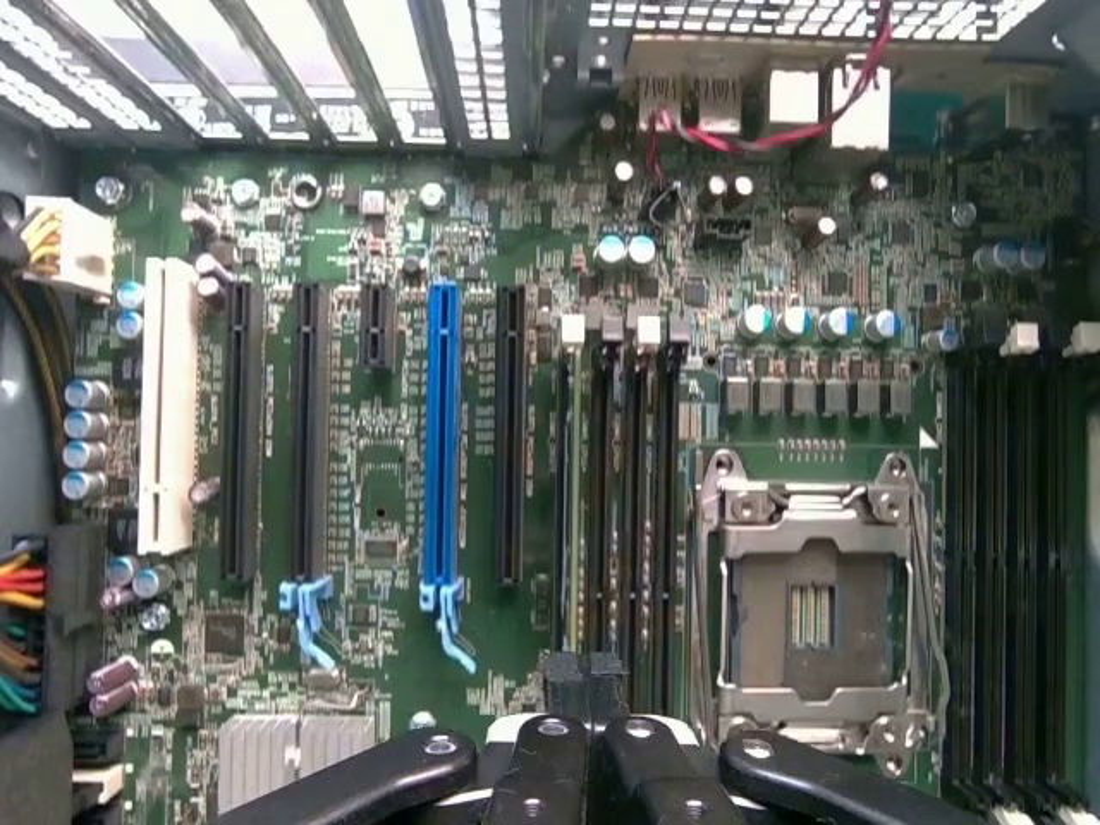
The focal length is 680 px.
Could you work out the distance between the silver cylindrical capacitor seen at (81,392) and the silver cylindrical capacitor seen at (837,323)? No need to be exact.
23 cm
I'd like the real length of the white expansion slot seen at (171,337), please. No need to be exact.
9 cm
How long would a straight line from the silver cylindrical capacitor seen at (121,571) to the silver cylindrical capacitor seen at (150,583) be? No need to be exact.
1 cm
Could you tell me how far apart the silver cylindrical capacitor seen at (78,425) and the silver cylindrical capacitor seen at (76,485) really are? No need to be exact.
2 cm
